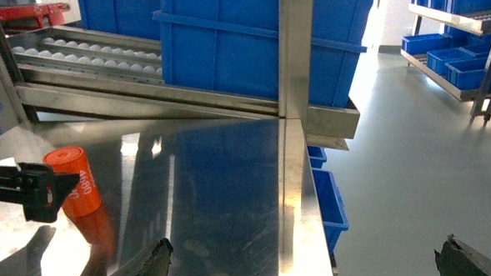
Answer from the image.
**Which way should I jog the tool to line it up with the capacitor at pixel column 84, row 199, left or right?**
Left

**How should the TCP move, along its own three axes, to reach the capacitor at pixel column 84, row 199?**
Left 26.0 centimeters / down 17.9 centimeters / forward 28.3 centimeters

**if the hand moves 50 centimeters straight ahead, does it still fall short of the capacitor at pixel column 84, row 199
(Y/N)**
N

